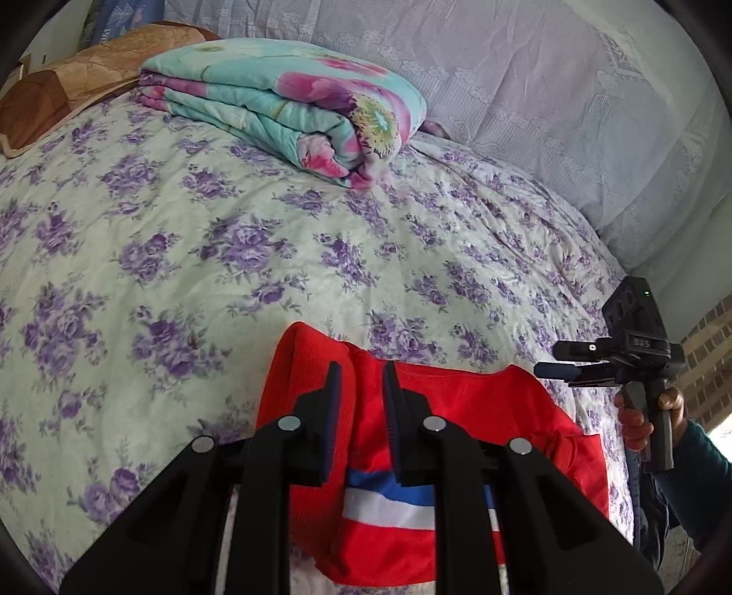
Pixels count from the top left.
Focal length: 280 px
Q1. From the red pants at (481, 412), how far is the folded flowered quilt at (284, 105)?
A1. ~38.0 cm.

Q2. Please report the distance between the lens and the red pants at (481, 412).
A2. ~20.9 cm.

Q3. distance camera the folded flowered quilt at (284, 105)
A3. ~26.4 cm.

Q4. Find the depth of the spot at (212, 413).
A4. ~12.3 cm.

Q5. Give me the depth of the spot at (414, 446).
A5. ~7.1 cm.

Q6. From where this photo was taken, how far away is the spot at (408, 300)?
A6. ~26.6 cm.

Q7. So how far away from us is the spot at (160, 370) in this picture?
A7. ~12.2 cm.

